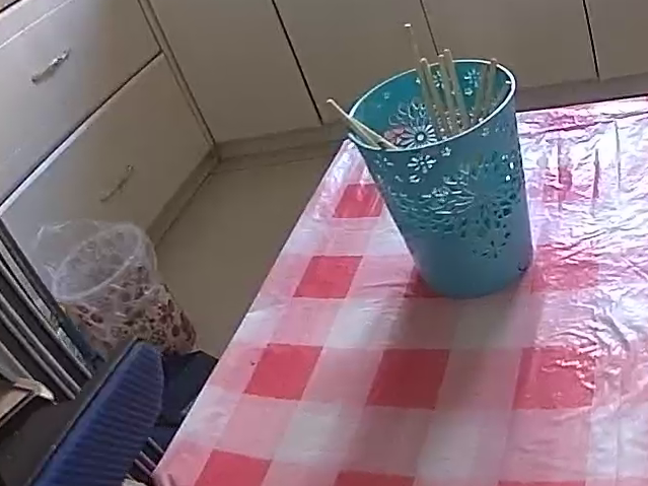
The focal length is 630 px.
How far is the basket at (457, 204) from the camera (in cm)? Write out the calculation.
Actual size ≈ 10.9 cm
Edge pixels: (379, 190), (524, 175)
Apparent size = √((524 - 379)² + (190 - 175)²) = 146 px
Depth = focal length × actual size / apparent size = 630 × 10.9 / 146 = 47.0 cm
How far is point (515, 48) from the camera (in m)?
1.466
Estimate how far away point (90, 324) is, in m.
1.033
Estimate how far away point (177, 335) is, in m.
1.168
